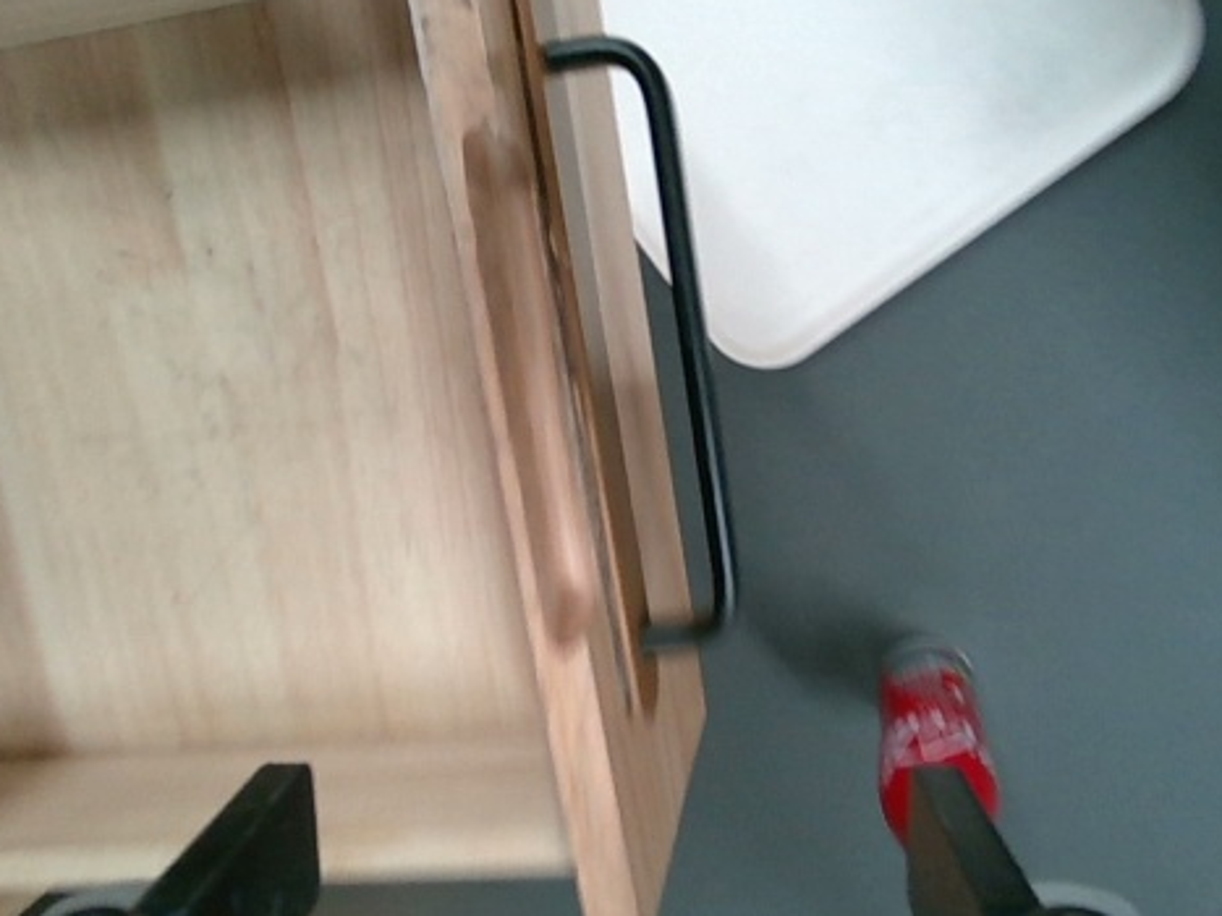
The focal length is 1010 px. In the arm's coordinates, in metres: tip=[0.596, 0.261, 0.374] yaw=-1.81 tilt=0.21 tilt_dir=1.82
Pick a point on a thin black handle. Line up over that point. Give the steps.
Thin black handle: at (590, 51)
Spot straight below the gripper: (713, 536)
Offset right in the image ≈ -0.022 m
Offset up in the image ≈ 0.120 m
Image right, in the arm's axes = (cos(yaw), sin(yaw)) = (cos(-1.81), sin(-1.81)) = (-0.237, -0.972)
Image up, in the arm's axes = (-sin(yaw), cos(yaw)) = (0.972, -0.237)
Move = offset right × image right + offset up × image up = -0.022 × (-0.237, -0.972) + 0.120 × (0.972, -0.237) = (0.122, -0.007) m
New position = tip + move = (0.596, 0.261) + (0.122, -0.007) = (0.718, 0.254) m
Length of the move = √(0.122² + (-0.007)²) = 0.122 m
Lined up before the move (within 0.02 m)? 0.122 ≥ 0.02, so no
